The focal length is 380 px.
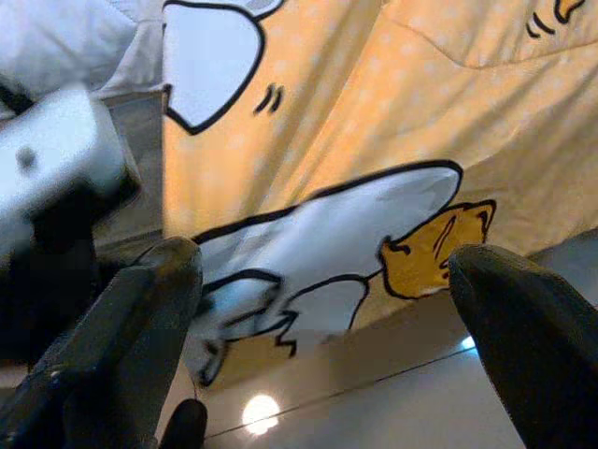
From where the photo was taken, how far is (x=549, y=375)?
6.6 cm

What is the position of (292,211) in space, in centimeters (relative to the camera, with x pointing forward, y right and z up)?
(23.0, -0.3, 0.6)

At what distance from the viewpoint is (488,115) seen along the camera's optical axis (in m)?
0.291

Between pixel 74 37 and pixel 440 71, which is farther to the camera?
pixel 74 37

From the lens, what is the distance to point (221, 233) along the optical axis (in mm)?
215

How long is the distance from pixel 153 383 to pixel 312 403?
675 millimetres

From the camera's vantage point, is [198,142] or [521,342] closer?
[521,342]

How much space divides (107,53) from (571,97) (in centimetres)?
43.4

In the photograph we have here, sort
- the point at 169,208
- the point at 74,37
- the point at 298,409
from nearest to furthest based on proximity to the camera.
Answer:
the point at 169,208 < the point at 74,37 < the point at 298,409

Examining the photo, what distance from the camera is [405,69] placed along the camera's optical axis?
0.898 feet

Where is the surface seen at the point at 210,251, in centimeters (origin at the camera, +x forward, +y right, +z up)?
(21.1, -4.9, -1.7)

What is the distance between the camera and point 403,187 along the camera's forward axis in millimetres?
262

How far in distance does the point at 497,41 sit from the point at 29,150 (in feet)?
1.105

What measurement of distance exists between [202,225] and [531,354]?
0.173 metres

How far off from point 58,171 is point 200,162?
0.112 metres

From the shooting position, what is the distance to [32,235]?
0.114 meters

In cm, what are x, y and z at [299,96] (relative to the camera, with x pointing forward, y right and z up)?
(24.3, 0.1, 8.0)

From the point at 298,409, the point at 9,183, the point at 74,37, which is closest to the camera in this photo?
the point at 9,183

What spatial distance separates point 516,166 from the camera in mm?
326

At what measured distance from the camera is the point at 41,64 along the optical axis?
363 mm

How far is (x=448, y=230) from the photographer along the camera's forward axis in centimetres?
31.1

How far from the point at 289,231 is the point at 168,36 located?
15.4 centimetres

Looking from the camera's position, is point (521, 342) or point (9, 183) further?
point (9, 183)
